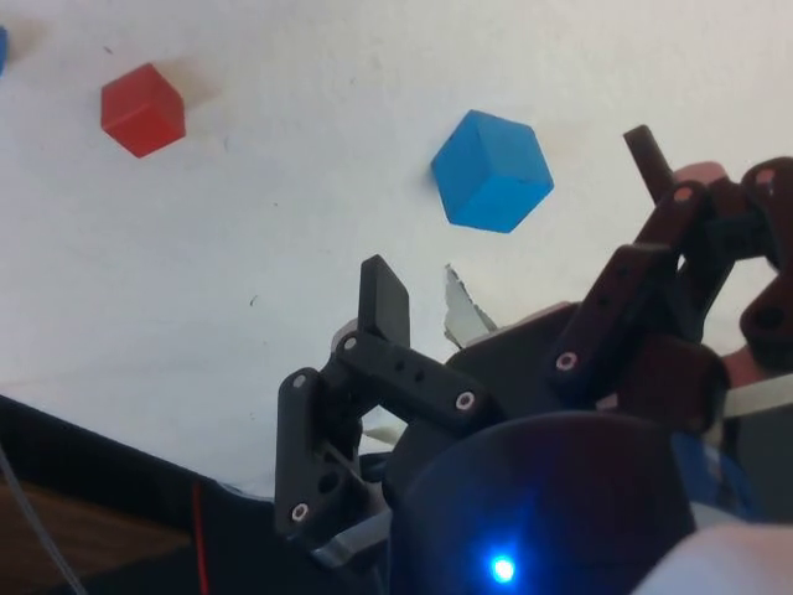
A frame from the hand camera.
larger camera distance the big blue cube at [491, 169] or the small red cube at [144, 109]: The big blue cube.
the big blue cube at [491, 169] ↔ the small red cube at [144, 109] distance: 19 centimeters.
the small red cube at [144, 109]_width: 4 centimeters.
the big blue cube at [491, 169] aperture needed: 8 centimeters.
